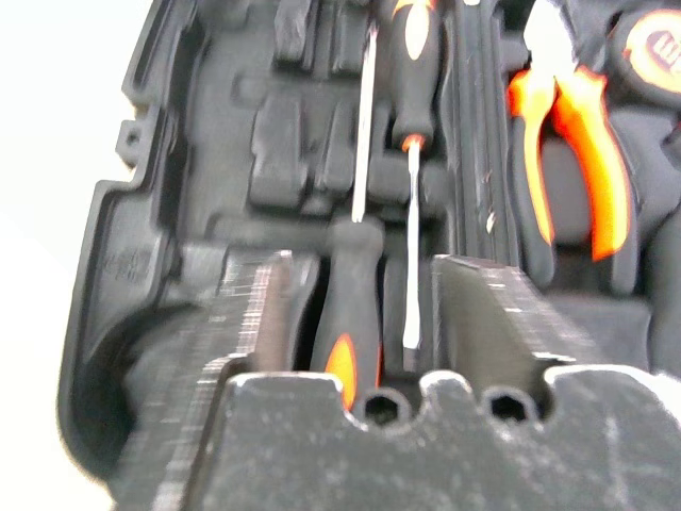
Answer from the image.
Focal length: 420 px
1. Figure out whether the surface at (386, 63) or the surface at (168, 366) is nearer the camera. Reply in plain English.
That would be the surface at (168, 366).
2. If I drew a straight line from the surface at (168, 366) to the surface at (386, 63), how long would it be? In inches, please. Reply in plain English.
roughly 6.2 inches
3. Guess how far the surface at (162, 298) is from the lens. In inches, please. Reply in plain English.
About 6.1 inches.
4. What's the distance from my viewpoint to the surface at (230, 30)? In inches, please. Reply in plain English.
8.0 inches.
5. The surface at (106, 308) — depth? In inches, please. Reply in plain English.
Somewhere near 5.8 inches.
